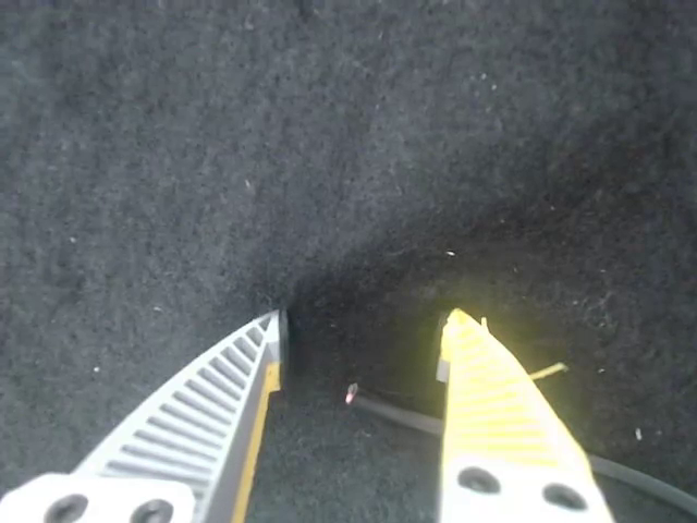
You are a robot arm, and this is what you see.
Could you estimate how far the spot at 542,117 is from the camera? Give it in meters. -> It's roughly 0.108 m from the lens.
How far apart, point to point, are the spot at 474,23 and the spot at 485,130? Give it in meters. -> 0.022 m
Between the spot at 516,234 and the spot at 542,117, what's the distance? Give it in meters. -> Close to 0.026 m.
